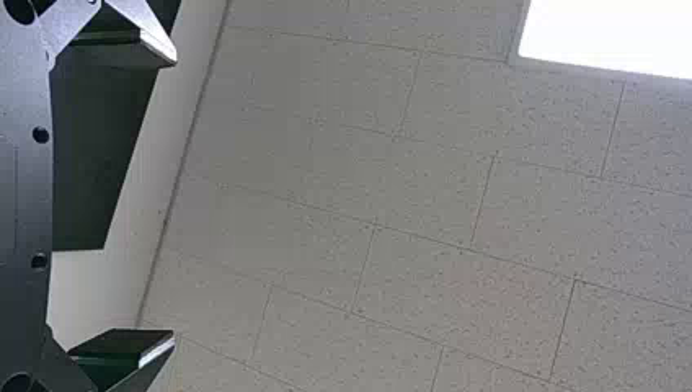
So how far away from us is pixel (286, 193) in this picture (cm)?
That's 123.6 cm.
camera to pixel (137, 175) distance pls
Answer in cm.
Looks like 117.7 cm.
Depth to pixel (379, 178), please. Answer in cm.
115.8 cm, roughly.
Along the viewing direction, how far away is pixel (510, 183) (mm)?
1056 mm or so.
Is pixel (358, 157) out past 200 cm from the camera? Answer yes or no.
No
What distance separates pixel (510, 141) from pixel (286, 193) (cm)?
Roughly 74.4 cm.
